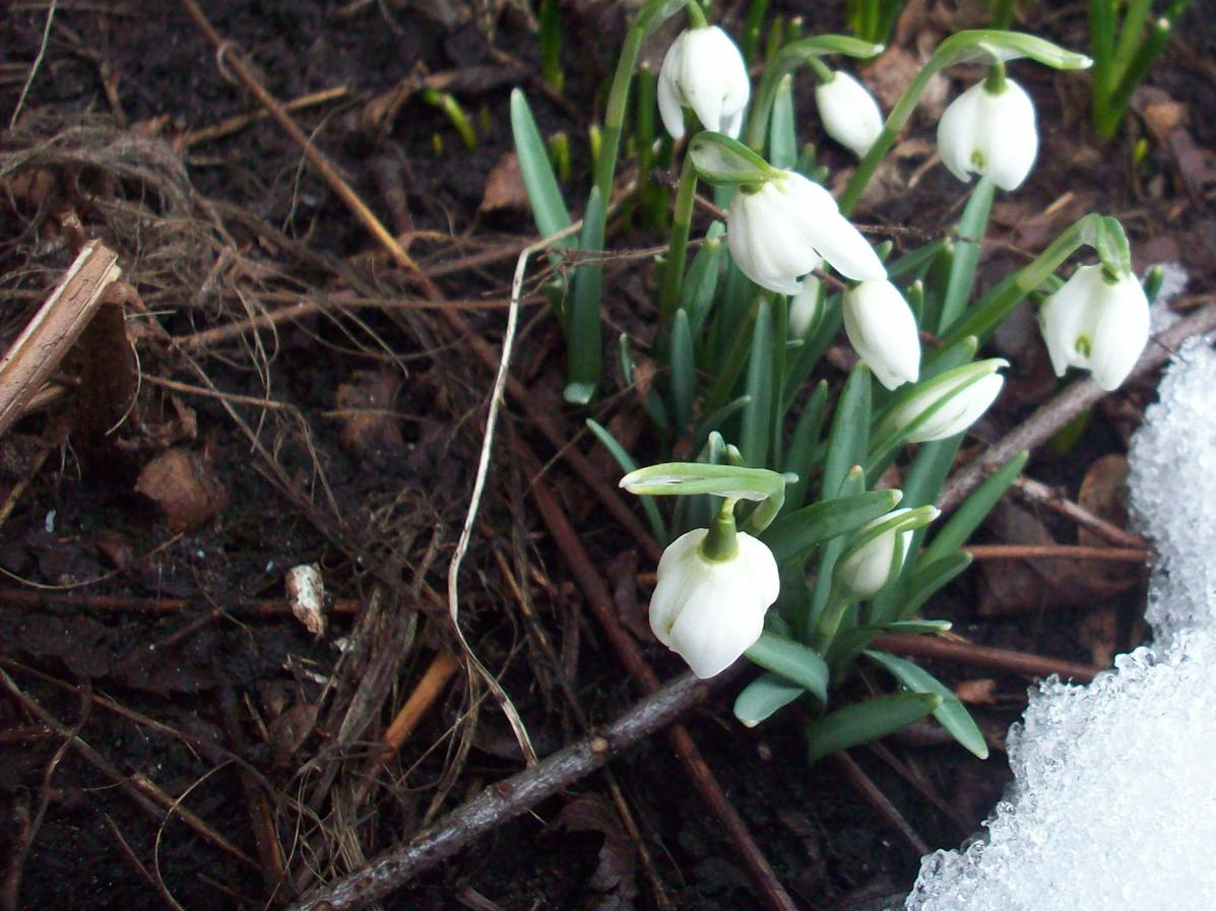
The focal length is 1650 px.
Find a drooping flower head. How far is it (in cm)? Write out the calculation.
Location: (712, 594)
Edges: (691, 668), (730, 503)
Size in pixels = √((730 − 691)² + (668 − 503)²) = 170 px
True size ≈ 2.4 cm
Depth = focal length × true size / size in pixels = 1650 × 2.4 / 170 = 23.3 cm
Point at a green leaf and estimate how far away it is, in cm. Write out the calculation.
Location: (704, 481)
Edges: (622, 478), (784, 485)
Size in pixels = √((784 − 622)² + (485 − 478)²) = 162 px
True size ≈ 2.2 cm
Depth = focal length × true size / size in pixels = 1650 × 2.2 / 162 = 22.4 cm
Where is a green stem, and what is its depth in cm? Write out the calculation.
Location: (679, 243)
Edges: (663, 326), (691, 158)
Size in pixels = √((691 − 663)² + (326 − 158)²) = 170 px
True size ≈ 2.9 cm
Depth = focal length × true size / size in pixels = 1650 × 2.9 / 170 = 28.1 cm
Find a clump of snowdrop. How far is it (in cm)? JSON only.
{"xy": [769, 339], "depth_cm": 27.6}
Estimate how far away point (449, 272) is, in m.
0.324
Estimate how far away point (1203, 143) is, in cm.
37.6
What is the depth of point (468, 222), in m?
0.340
